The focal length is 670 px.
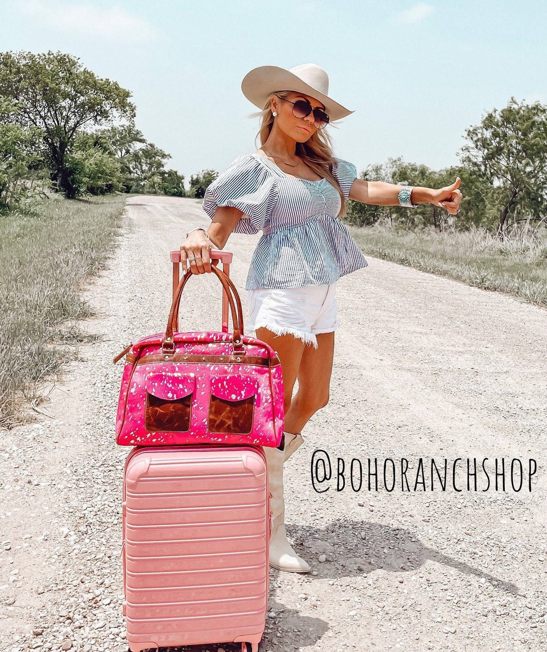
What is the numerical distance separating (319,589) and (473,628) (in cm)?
60

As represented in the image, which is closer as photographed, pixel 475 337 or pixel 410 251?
pixel 475 337

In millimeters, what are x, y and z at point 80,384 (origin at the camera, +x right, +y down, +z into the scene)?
(-1405, 427, 4865)

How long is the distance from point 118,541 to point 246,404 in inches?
46.2

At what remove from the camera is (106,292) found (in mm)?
8697

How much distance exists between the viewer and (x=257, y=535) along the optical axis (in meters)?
2.07

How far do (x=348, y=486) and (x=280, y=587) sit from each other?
1.05 metres

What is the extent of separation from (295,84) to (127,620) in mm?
1994

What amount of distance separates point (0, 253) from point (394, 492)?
8.21m

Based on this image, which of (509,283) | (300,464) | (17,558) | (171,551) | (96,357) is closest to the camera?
(171,551)

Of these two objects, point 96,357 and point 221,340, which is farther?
point 96,357

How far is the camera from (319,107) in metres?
2.67

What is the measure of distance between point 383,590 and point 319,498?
2.85ft

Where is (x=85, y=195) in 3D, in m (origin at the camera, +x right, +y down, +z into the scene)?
(-11.98, -8.34, 42.85)

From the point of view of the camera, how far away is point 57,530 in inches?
114

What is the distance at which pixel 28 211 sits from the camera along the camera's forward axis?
65.3 ft

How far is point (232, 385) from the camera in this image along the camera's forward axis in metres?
2.12

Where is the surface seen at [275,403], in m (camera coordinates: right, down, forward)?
(0.01, 0.25, 2.15)

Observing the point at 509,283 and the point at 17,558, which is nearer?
the point at 17,558

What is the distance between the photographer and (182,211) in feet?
104

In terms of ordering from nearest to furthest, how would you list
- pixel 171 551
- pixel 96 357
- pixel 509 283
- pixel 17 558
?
pixel 171 551
pixel 17 558
pixel 96 357
pixel 509 283

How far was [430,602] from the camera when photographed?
254cm

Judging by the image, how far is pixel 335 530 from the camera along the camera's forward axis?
10.2ft
